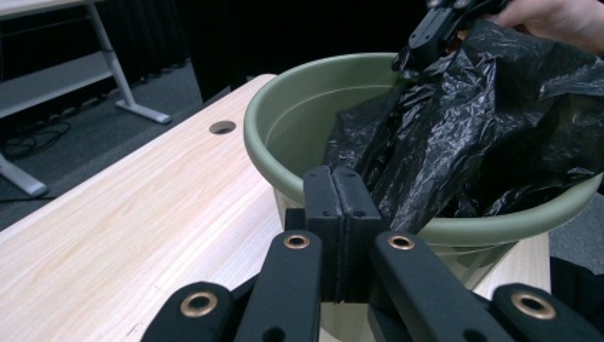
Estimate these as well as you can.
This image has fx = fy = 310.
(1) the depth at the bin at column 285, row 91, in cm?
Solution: 26.4 centimeters.
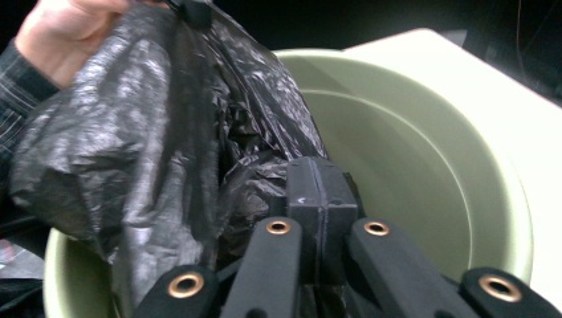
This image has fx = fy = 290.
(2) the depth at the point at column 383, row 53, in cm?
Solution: 55.0 centimeters.
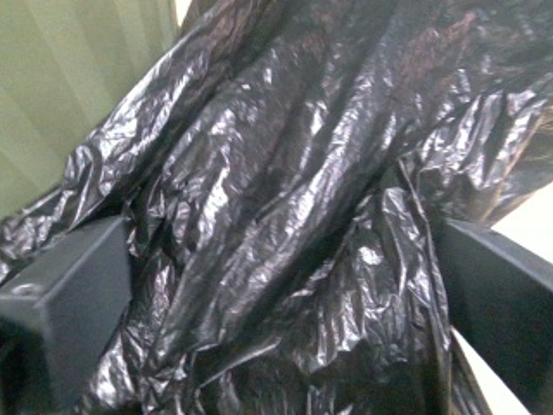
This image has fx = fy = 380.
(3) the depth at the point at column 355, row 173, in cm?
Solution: 10.6 centimeters.
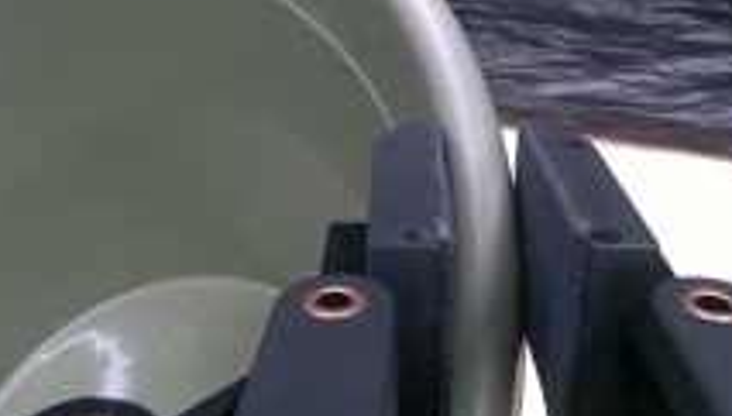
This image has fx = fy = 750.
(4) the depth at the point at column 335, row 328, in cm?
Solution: 6.8 centimeters.
